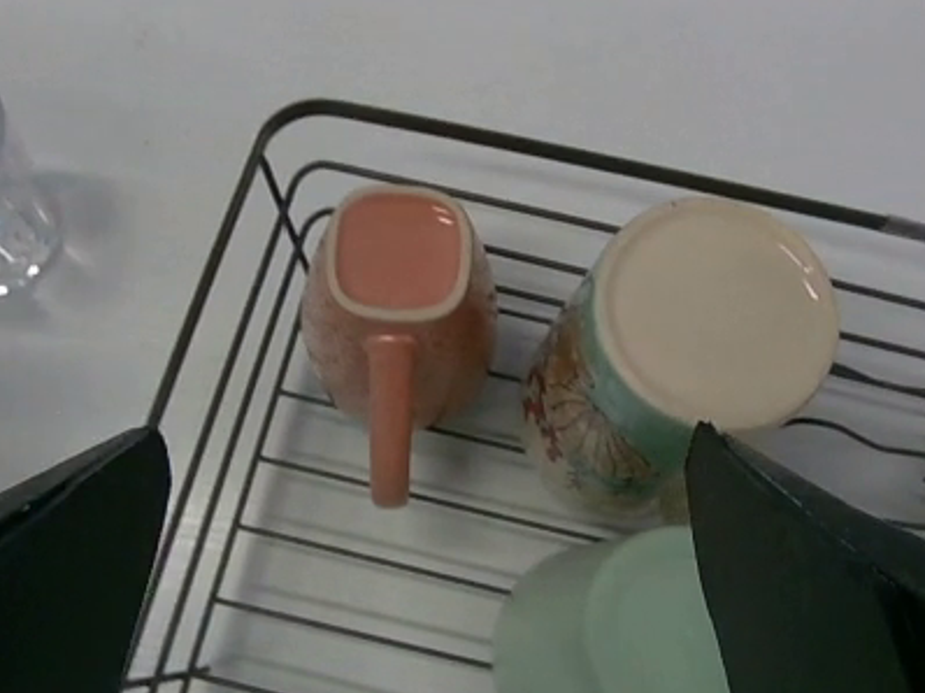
Operator: Viewing the camera frame through a mirror by mistake, on which side of the gripper would the pale green tumbler seem to be, right or left?
[a] right
[b] left
Robot: b
Operator: With pixel x growing to the right, is the patterned mug @ (703,317)'s x-coordinate smaller or larger than the gripper's in the camera image?
[a] smaller
[b] larger
Robot: b
Operator: Which direction should the pink mug @ (398,301) be nudged, left or right, to bring it sideways toward the pale green tumbler in the picture?
[a] right
[b] left
Robot: a
Operator: Which side of the patterned mug @ (703,317), left or right, should a spoon go if it must sit between the patterned mug @ (703,317) and the pink mug @ (398,301) in the picture?
[a] left
[b] right
Robot: a
Operator: Viewing this photo on a small screen that starts at the top and scrolls down, which of the pink mug @ (398,301) or the pale green tumbler comes into view last?
[a] the pink mug
[b] the pale green tumbler
Robot: b
